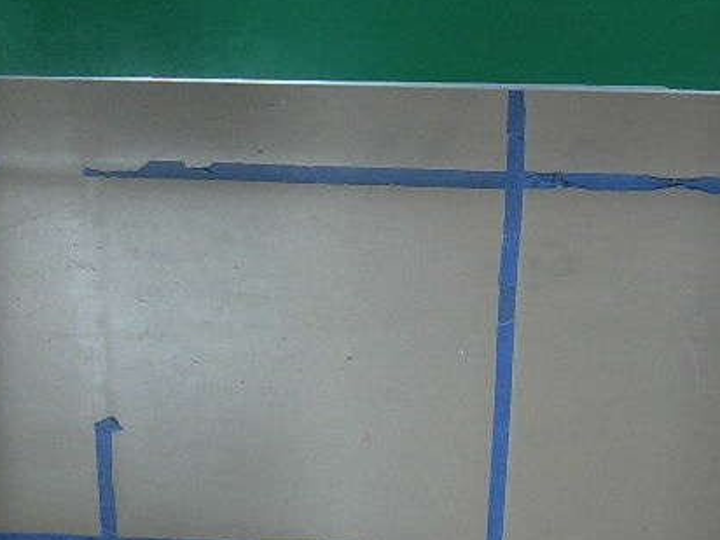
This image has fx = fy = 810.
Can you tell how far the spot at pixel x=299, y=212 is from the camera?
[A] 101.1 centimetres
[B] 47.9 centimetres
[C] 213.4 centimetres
B
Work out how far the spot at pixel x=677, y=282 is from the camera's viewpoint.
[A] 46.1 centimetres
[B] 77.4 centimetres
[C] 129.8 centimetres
A
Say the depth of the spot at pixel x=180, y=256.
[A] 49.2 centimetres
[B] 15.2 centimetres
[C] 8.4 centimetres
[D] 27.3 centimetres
A
